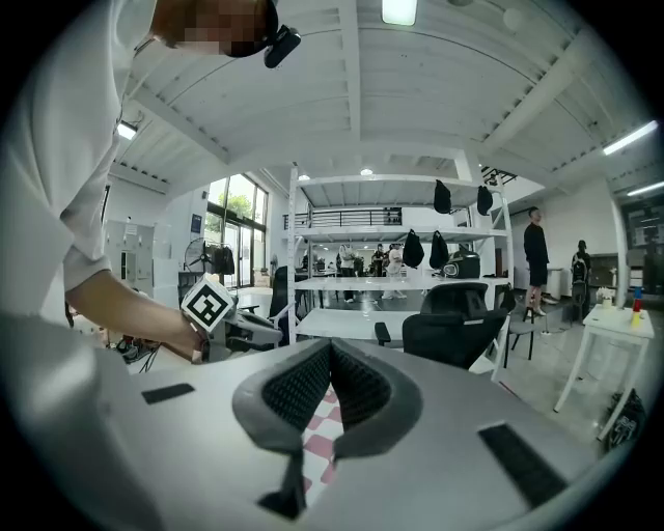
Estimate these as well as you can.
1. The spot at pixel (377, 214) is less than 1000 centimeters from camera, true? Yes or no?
Yes
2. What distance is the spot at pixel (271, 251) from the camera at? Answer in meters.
About 6.372 meters.
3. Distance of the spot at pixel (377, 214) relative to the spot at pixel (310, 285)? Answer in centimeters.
I get 614.2 centimeters.
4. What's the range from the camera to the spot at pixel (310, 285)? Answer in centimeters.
It's 115.2 centimeters away.
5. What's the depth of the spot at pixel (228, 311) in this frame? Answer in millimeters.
The camera is 234 millimeters from the spot at pixel (228, 311).
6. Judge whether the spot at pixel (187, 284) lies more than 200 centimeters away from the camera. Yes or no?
Yes
